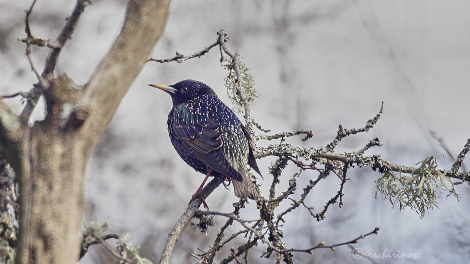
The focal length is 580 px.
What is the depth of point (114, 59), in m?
0.40
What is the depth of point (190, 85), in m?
0.74
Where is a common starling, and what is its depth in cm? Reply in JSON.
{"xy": [209, 136], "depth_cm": 66.2}
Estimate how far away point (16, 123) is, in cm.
38.7
